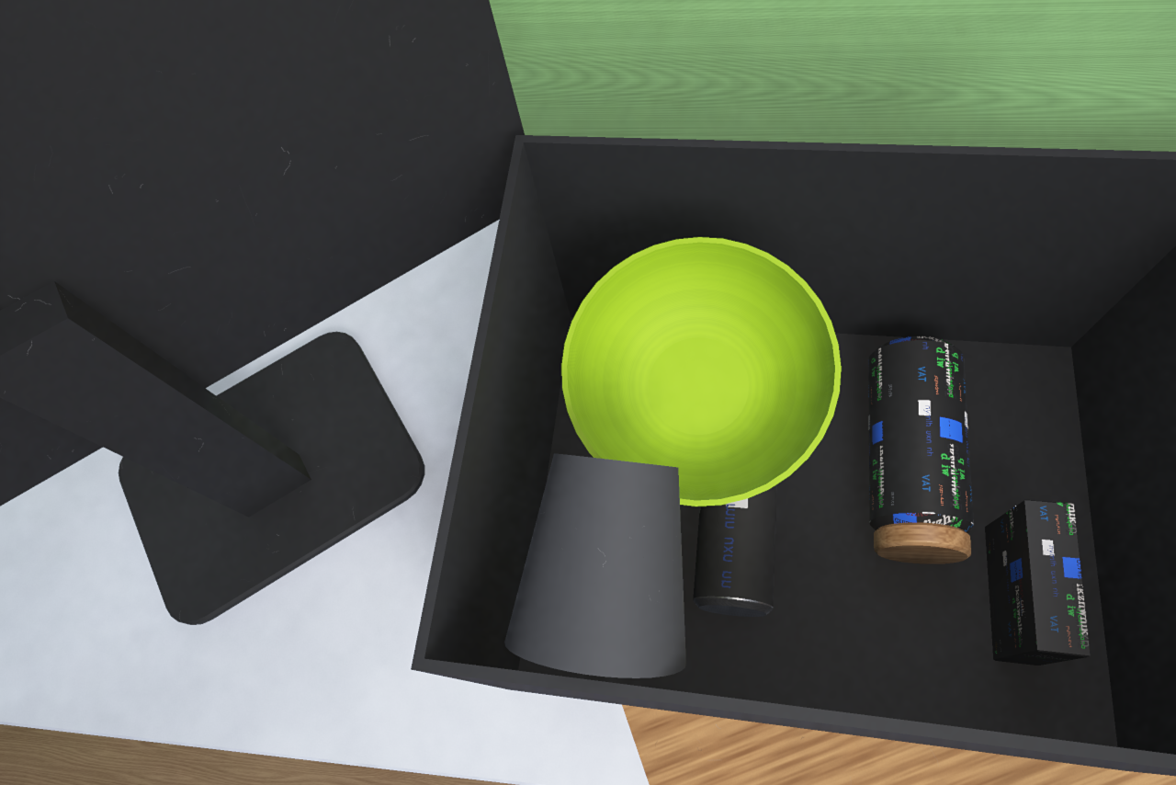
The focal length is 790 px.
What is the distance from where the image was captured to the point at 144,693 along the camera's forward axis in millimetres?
583

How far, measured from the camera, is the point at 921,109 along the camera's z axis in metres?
0.863

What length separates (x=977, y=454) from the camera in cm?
58.1

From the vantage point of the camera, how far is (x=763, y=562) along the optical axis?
0.523 metres

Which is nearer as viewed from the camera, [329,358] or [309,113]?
[309,113]

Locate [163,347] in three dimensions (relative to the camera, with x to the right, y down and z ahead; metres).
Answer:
(-0.249, -0.026, 0.463)

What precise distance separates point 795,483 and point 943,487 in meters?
0.108

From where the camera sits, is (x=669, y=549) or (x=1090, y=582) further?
(x=1090, y=582)

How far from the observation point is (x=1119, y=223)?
46.5 cm

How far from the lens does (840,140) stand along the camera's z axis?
91.9 centimetres

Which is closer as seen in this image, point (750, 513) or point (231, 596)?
point (750, 513)

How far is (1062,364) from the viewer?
600 millimetres

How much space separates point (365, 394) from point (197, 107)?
1.047 feet

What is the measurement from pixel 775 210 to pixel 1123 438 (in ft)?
0.908

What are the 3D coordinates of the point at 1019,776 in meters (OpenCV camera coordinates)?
(0.274, 0.244, 0.502)

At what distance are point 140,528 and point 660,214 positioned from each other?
47.1cm

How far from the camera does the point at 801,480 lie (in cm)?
58.8

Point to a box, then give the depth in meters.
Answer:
(1035, 585), 0.474 meters

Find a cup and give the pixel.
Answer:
(604, 572)
